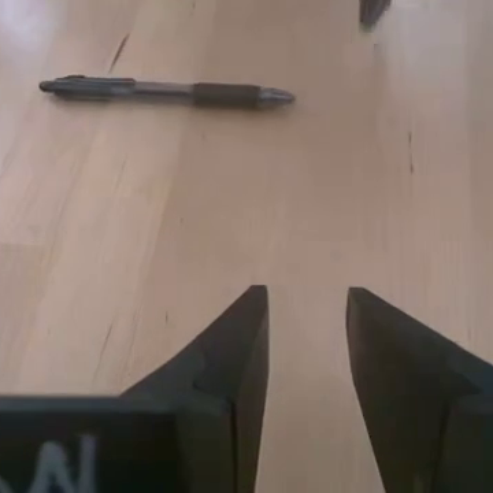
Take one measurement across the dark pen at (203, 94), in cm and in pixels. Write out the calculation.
Physical size ≈ 14.0 cm
Opposite edges: (40, 85), (293, 99)
Size in the image = √((293 − 40)² + (99 − 85)²) = 253 px
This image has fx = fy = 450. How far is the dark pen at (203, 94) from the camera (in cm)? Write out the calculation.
Distance from the camera = focal length × physical size ÷ size in the image = 450 × 14.0 ÷ 253 = 24.9 cm
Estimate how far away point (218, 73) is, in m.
0.242
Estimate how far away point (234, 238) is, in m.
0.203
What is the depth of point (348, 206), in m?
0.204
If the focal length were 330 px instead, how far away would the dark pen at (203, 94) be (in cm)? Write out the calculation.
Distance from the camera = focal length × physical size ÷ size in the image = 330 × 14.0 ÷ 253 = 18.3 cm
